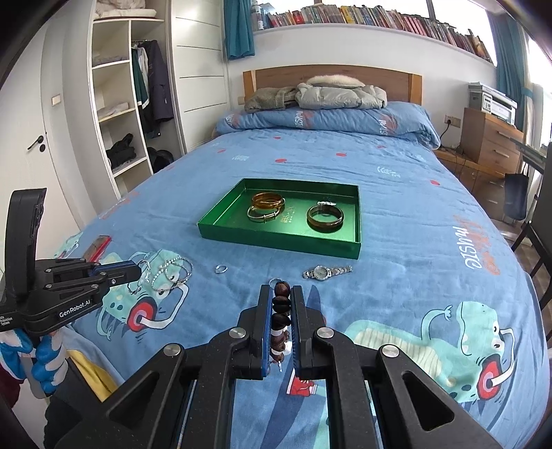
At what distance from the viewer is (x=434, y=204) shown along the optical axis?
0.46 meters

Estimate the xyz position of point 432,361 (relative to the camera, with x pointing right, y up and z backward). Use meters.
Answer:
(0.189, -0.157, -0.181)

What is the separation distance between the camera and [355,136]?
108.9cm

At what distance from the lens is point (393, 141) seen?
102.6cm

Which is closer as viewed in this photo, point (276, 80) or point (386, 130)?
point (386, 130)

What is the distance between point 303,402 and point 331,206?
1.203ft

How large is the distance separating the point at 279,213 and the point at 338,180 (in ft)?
0.79

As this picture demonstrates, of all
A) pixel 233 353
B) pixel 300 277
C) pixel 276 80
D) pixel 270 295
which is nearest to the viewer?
pixel 233 353

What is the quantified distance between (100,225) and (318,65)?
71.86 inches

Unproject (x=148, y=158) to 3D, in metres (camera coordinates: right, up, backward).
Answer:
(-0.930, 0.542, -1.209)

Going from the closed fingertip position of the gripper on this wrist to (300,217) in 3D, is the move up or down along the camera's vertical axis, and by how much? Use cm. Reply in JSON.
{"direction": "up", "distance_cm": 7.4}

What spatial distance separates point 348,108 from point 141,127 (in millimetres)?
1382

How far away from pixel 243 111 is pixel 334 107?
0.65 meters

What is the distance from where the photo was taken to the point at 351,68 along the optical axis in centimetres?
124.4

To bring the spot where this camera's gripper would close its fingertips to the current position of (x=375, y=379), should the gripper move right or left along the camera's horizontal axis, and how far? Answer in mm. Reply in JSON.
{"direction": "right", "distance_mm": 33}

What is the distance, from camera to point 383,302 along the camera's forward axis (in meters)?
0.26

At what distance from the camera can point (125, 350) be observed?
0.730ft

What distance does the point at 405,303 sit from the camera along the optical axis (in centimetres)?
25.3

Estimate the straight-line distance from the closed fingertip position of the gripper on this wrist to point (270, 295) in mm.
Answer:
21

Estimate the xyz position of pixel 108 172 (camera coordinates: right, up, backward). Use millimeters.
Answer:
(-971, 357, -860)

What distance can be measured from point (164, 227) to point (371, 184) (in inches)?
22.13

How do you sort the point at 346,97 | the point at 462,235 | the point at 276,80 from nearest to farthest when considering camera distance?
the point at 462,235
the point at 346,97
the point at 276,80

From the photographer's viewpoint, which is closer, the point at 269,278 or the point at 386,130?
the point at 269,278

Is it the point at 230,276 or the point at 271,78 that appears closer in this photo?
the point at 230,276

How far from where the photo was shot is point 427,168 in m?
0.71

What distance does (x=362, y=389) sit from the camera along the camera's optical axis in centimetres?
4.7

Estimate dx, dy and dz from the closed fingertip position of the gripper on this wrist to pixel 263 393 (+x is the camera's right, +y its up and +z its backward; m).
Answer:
(-0.021, -0.138, -0.058)
